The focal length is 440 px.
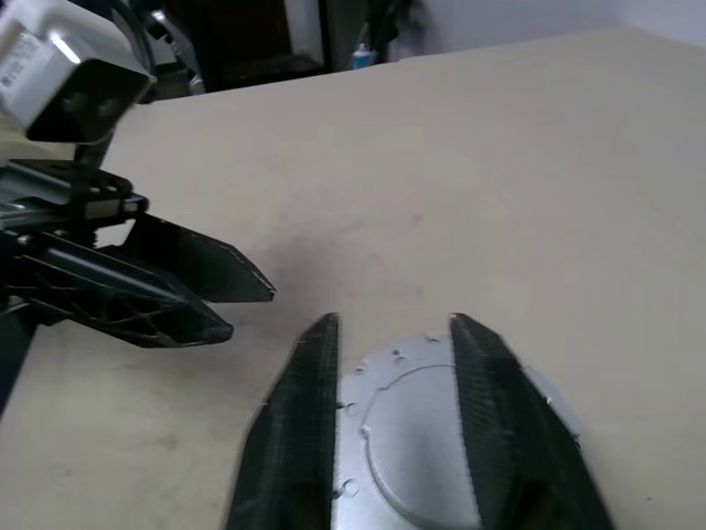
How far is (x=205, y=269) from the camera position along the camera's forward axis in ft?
0.63

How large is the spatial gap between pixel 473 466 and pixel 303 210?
257 mm

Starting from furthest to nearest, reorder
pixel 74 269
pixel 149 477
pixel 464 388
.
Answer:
pixel 149 477 > pixel 74 269 > pixel 464 388

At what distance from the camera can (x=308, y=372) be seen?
77 mm

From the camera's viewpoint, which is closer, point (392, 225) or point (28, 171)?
point (28, 171)

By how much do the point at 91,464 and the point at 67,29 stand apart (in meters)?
0.17

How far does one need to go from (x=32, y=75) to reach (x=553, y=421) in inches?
6.49

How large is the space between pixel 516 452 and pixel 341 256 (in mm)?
212

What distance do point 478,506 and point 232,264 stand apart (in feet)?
0.46

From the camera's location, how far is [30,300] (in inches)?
5.61

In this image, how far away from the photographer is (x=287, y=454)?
0.06m

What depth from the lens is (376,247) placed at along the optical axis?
273 mm

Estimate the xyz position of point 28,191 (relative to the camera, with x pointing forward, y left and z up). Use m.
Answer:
(0.143, 0.106, 0.024)

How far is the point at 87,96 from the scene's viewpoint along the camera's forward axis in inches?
5.55

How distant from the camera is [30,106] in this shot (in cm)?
13.3

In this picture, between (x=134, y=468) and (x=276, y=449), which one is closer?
(x=276, y=449)

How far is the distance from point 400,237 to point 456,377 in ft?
0.62

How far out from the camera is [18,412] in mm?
212

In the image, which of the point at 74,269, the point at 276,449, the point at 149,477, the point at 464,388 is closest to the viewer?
the point at 276,449

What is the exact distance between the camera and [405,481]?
11.8cm

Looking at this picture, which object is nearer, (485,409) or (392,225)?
(485,409)

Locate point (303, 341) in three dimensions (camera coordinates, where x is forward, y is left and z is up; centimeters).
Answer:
(8.7, 0.9, -1.6)

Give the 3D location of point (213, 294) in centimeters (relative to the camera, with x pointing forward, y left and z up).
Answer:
(19.4, 6.0, -1.4)
